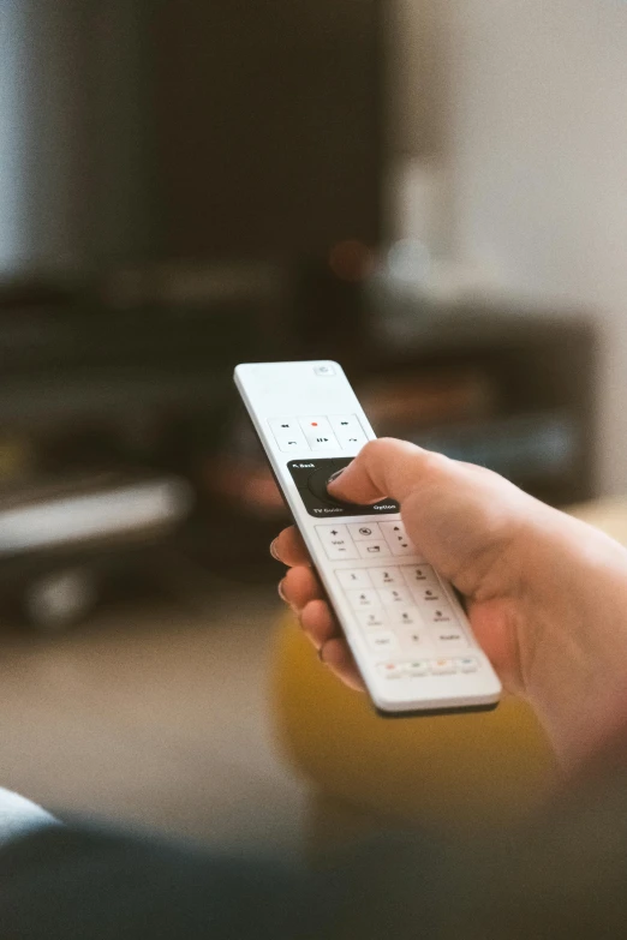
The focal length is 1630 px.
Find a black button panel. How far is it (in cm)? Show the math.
Pixel: (320, 496)
Endpoints: (287, 466), (398, 512)
Size in the image = sqrt((398 - 287)^2 + (512 - 466)^2) = 120 px
Physical size: about 4.5 cm
Depth = focal length * physical size / size in the image = 1630 * 4.5 / 120 = 61.1 cm
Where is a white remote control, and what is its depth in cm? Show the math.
Pixel: (365, 548)
Endpoints: (267, 363), (449, 711)
Size in the image = sqrt((449 - 267)^2 + (711 - 363)^2) = 393 px
Physical size: about 14.4 cm
Depth = focal length * physical size / size in the image = 1630 * 14.4 / 393 = 59.7 cm
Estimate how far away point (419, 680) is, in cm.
55.7
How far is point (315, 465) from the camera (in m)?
0.622
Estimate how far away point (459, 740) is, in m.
0.766
